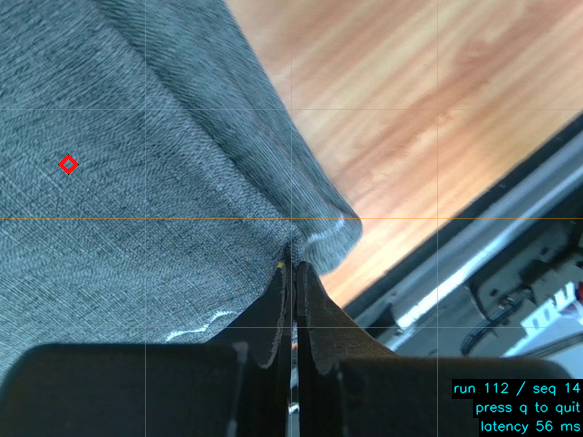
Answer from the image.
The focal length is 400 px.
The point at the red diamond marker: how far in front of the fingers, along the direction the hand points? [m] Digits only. 0.015
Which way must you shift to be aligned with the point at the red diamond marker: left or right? left
